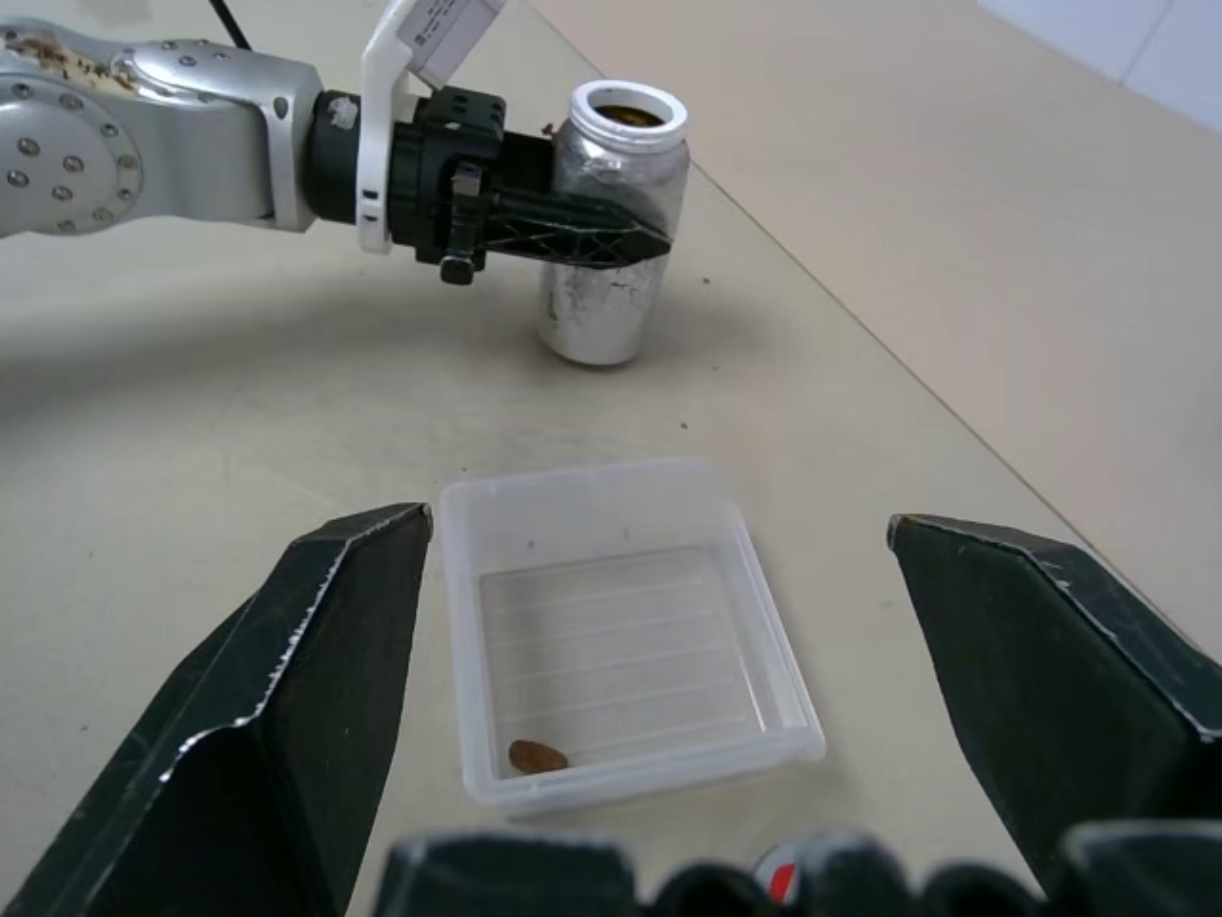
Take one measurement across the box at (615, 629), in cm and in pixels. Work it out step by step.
Physical size ≈ 11.1 cm
Edges: (454, 653), (775, 607)
Size in pixels = √((775 - 454)² + (653 - 607)²) = 324 px
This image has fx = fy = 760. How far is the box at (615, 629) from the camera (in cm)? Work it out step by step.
Depth = focal length · physical size / size in pixels = 760 · 11.1 / 324 = 26.0 cm
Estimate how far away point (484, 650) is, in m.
0.25
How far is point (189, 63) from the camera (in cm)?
25.6
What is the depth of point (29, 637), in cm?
23.7
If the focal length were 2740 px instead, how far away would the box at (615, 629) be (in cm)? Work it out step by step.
Depth = focal length · physical size / size in pixels = 2740 · 11.1 / 324 = 93.9 cm
